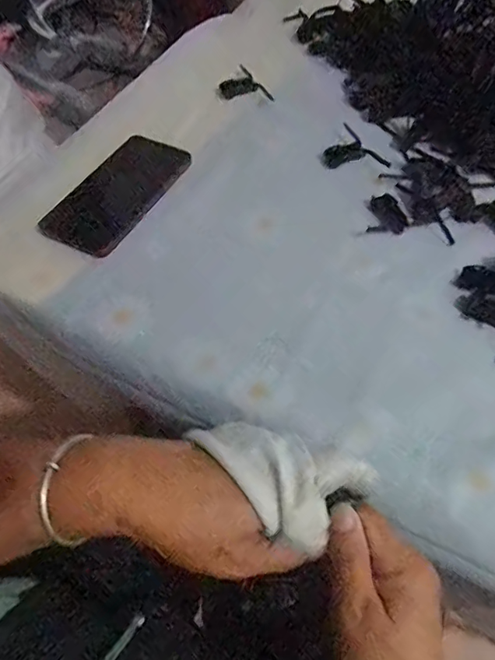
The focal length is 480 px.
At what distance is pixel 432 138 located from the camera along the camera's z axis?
0.552m

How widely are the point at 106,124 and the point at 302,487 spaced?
445 mm

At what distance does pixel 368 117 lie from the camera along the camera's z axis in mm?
573

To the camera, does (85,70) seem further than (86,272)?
Yes

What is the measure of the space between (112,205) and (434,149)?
1.200ft

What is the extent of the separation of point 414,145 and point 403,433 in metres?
0.352

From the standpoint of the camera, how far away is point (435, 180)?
0.502 m

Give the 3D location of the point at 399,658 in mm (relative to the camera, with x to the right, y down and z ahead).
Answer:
(75, 163, 237)

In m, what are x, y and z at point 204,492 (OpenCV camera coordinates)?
(-0.022, 0.083, 0.246)

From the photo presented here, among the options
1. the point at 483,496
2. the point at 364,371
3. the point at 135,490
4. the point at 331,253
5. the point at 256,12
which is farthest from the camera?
the point at 256,12

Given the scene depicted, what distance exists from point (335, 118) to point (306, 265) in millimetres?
228

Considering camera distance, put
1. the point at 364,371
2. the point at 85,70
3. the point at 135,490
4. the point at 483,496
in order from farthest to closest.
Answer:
1. the point at 85,70
2. the point at 364,371
3. the point at 483,496
4. the point at 135,490

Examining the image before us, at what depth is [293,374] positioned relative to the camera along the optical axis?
1.265ft

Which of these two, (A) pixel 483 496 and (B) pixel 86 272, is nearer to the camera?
(A) pixel 483 496

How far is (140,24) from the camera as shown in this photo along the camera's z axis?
1383 millimetres

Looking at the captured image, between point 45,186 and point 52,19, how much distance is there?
3.590 ft

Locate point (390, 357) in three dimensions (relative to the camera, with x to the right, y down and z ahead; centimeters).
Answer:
(12.0, 2.3, 40.1)

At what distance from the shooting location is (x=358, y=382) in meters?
0.387

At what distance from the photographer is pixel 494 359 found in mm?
401

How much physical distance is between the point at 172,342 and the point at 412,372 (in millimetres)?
202

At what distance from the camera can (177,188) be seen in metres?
0.492

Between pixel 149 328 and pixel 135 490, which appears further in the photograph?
pixel 149 328

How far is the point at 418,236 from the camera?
472mm
